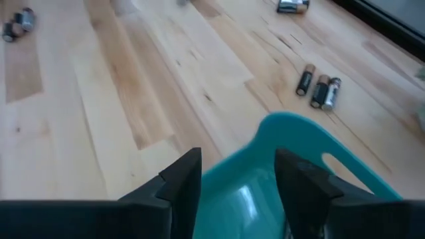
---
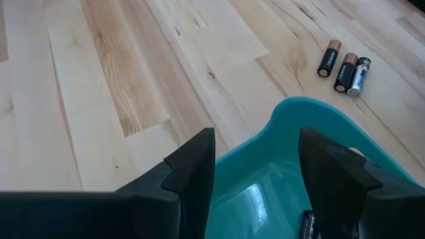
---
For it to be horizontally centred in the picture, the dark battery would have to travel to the left.
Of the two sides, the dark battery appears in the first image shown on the right.
